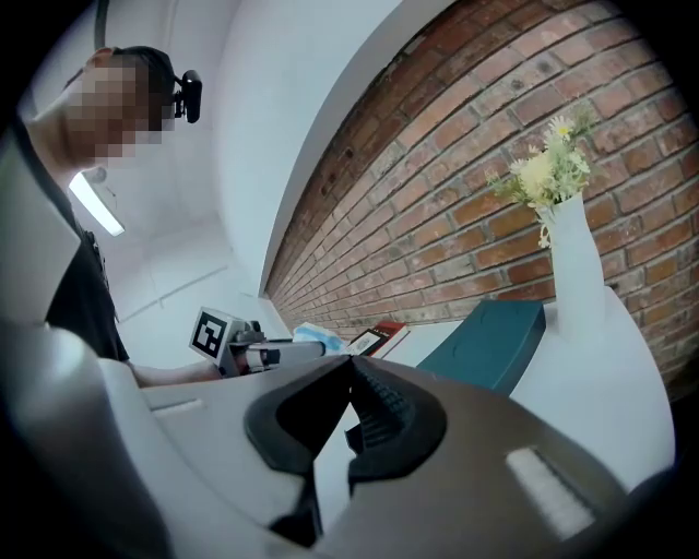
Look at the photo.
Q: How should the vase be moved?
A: Gently, keeping it upright.
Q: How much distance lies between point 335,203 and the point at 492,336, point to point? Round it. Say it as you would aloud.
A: sixty-three centimetres
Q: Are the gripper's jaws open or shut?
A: Slightly open at the base, with the tips close together.
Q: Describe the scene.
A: A gripper with black fingers points over a white surface holding a teal box-like object and a white vase of pale yellow and white flowers. A person wearing a head-mounted device stands on the left, near another handheld device with a black-and-white square marker. Behind the surface is a red brick wall beside a plain white one.
